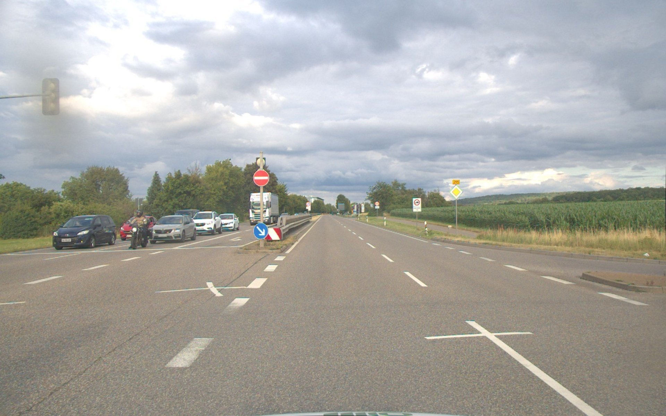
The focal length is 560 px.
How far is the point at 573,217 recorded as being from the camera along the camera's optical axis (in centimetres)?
4047

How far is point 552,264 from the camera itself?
706 inches

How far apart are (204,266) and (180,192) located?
180 feet

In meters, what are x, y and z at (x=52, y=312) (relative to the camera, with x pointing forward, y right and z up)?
(9.10, -4.64, -1.67)

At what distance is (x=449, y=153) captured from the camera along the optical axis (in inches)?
1277

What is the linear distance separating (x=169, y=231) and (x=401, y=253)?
549 inches

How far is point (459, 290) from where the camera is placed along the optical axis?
1154cm

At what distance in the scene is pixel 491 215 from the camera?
169ft

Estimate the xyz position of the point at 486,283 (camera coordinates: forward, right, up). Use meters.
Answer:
(12.65, 3.35, -1.69)

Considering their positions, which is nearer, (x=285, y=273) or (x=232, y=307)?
(x=232, y=307)

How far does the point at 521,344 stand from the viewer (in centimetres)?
674

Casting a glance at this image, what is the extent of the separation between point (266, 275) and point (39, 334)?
6794 millimetres

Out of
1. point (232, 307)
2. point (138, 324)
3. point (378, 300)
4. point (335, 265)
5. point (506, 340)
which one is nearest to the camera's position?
point (506, 340)

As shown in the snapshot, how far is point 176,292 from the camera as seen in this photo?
36.0 feet

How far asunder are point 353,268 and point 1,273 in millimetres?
10314

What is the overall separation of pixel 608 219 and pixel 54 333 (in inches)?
1436

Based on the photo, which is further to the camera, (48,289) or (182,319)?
(48,289)

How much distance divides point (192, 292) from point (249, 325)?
144 inches

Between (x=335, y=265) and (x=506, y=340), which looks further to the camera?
(x=335, y=265)

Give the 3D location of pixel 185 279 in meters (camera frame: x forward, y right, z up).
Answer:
(13.01, -3.57, -1.67)

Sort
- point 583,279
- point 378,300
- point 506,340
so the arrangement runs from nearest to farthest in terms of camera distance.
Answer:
point 506,340 → point 378,300 → point 583,279

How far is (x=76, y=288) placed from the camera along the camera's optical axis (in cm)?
1178

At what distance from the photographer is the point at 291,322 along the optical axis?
7.97 meters
